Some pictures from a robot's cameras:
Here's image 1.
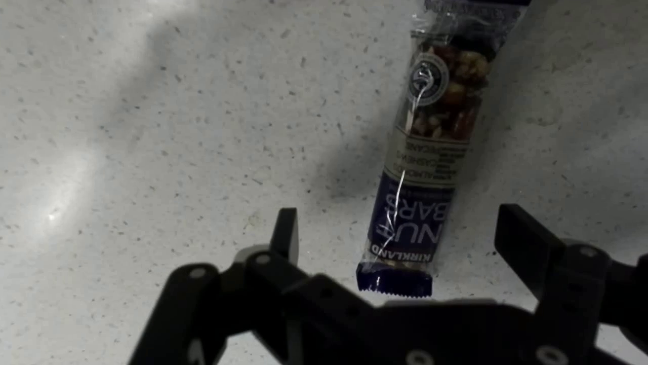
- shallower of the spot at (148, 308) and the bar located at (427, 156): The bar located at (427, 156).
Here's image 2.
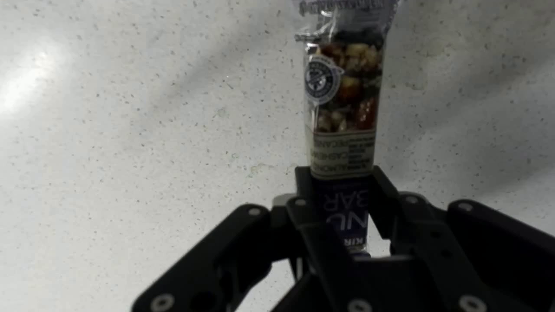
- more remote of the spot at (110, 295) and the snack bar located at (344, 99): The spot at (110, 295).
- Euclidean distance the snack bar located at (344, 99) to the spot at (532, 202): 26 centimetres.
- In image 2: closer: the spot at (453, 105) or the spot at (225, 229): The spot at (225, 229).
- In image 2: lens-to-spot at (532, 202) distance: 28 centimetres.
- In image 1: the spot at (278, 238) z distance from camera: 13 centimetres.
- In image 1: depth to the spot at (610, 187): 18 centimetres.
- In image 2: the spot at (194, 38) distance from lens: 23 centimetres.
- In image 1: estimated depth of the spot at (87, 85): 17 centimetres.
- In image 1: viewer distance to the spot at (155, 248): 21 centimetres.
